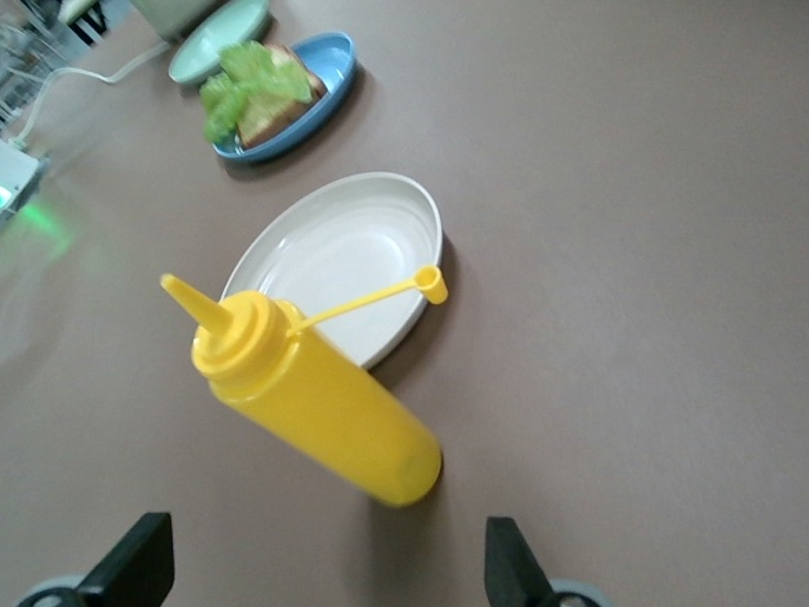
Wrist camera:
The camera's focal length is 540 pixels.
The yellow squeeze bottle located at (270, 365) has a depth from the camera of 19.4 cm.
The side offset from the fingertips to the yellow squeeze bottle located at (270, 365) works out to 2.5 cm left.
